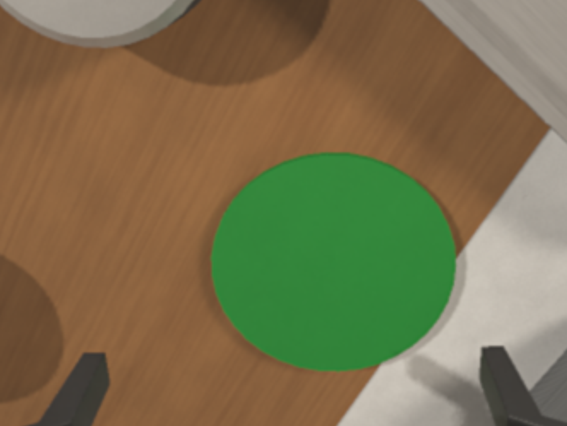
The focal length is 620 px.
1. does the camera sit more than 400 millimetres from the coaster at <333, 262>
no
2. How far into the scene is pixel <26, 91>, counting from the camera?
about 247 millimetres
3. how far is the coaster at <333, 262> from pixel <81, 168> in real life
about 113 millimetres
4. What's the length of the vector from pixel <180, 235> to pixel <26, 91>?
about 86 millimetres
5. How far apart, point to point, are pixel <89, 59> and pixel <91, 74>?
about 6 millimetres
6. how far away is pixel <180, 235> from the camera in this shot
about 271 millimetres
